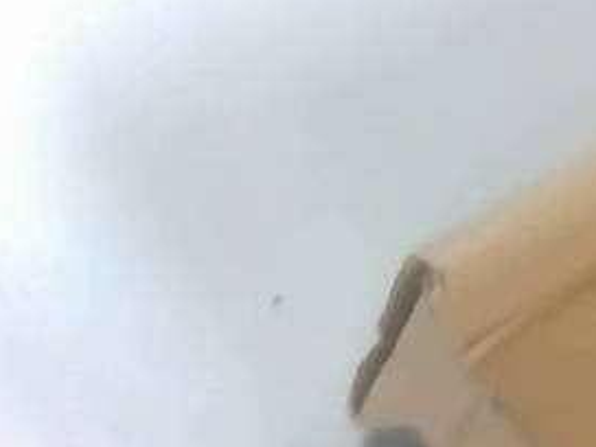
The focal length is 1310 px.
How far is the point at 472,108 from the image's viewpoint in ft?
1.572

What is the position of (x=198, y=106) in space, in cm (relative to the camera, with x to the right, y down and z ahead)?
(-3.6, -4.2, 47.4)

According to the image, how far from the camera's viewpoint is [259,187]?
46.2 cm

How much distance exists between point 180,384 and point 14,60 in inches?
5.35

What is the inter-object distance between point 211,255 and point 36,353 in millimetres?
67

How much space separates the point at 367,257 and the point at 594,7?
0.135 m

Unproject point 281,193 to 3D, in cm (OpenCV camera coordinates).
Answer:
(-0.6, -1.0, 46.1)

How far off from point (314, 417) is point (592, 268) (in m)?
0.102

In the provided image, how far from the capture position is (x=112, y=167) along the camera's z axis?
0.462 meters

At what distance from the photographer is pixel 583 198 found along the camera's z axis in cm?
33.2

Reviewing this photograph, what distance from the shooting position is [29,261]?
1.463 feet

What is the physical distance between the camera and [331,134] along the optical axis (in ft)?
1.547

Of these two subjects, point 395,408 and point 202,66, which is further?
point 202,66

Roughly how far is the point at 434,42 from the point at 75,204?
0.145 meters

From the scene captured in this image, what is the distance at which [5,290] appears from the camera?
0.441 m

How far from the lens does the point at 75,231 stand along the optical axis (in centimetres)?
45.1

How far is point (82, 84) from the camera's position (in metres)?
0.474

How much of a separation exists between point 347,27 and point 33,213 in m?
0.134

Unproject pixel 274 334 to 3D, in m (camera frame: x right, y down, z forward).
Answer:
(-0.008, 0.037, 0.440)

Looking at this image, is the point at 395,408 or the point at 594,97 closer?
the point at 395,408
